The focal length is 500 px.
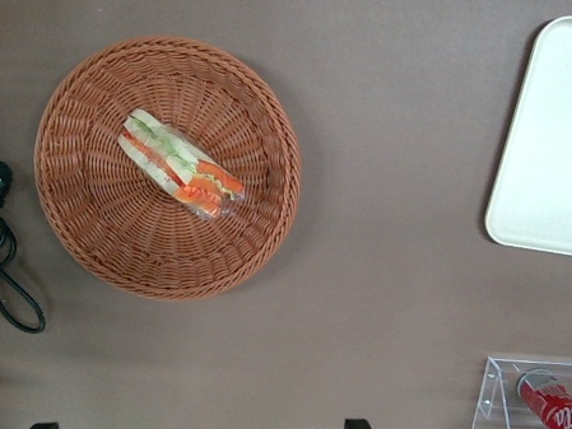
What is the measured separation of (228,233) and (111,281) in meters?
0.148

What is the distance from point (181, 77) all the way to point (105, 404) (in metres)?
0.458

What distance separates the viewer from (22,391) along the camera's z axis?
2.197 ft

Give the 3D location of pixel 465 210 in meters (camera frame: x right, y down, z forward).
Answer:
(0.222, -0.004, 0.618)

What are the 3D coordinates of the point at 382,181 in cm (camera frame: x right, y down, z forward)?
(11.8, -4.0, 60.8)

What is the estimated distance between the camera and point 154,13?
1.833 ft

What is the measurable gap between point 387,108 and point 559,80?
0.653ft

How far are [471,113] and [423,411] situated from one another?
406 millimetres

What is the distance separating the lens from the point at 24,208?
1.998ft

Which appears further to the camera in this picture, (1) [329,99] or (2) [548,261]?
(2) [548,261]

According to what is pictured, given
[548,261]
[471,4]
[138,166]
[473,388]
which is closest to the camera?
[138,166]

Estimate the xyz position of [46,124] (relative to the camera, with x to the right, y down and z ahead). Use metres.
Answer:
(-0.259, -0.098, 0.528)

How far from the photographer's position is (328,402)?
0.679 m

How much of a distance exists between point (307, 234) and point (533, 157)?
0.286 metres

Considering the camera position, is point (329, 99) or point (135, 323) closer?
point (329, 99)

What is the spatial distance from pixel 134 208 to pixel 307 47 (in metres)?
0.277

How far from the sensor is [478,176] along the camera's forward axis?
1.994 feet

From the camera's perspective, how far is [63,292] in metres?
0.636

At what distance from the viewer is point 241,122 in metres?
0.572

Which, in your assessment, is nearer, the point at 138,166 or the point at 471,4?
the point at 138,166

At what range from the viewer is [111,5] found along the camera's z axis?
21.89 inches

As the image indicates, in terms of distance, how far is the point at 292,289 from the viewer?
63.9 centimetres

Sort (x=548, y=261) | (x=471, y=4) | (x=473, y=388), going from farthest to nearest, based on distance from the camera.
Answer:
(x=473, y=388), (x=548, y=261), (x=471, y=4)
